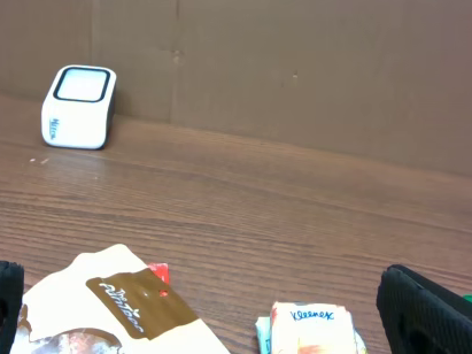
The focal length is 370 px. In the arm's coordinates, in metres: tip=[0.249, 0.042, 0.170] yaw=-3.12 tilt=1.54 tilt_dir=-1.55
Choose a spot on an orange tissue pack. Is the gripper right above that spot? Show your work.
Orange tissue pack: pixel (311, 329)
Going straight down, the gripper lands: below the image
Error right in the image ≈ 0.082 m
Error up in the image ≈ 0.088 m
Image right, in the arm's axes = (cos(yaw), sin(yaw)) = (cos(-3.12), sin(-3.12)) = (-1.000, -0.022)
Image up, in the arm's axes = (-sin(yaw), cos(yaw)) = (0.022, -1.000)
Move = error right × image right + error up × image up = 0.082 × (-1.000, -0.022) + 0.088 × (0.022, -1.000) = (-0.080, -0.090) m
Goal = tip + move = (0.249, 0.042) + (-0.080, -0.090) = (0.169, -0.048) m
Distance to move = √((-0.080)² + (-0.090)²) = 0.120 m
Lined up (within 0.02 m)? 0.120 ≥ 0.02, so no
